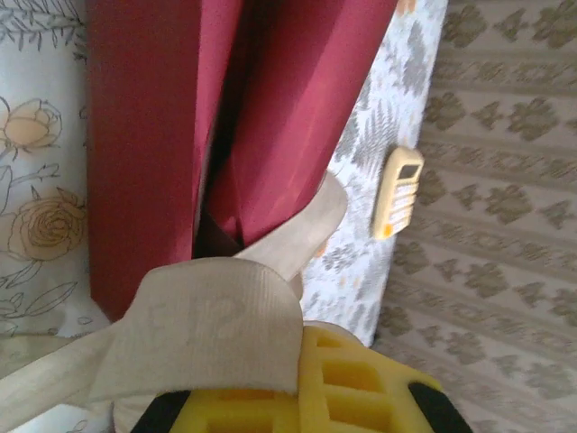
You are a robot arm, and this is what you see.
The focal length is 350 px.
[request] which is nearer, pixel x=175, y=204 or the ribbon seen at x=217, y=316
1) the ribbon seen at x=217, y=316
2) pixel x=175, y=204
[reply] 1)
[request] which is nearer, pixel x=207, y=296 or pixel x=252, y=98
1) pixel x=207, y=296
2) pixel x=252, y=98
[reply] 1)
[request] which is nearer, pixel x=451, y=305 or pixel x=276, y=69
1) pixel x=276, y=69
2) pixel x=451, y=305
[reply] 1)
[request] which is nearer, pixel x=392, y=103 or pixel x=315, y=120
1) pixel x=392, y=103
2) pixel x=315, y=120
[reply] 2)
